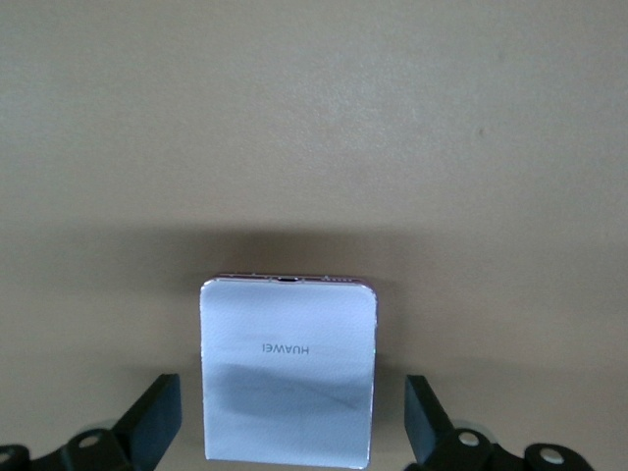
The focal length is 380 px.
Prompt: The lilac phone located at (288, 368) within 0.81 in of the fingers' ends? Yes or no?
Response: yes

